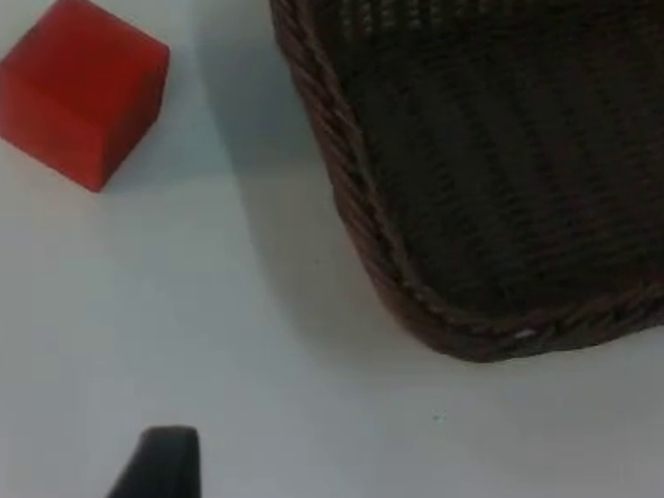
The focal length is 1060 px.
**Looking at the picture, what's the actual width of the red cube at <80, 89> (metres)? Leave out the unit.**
0.067

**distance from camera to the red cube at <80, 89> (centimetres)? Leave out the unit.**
40.1

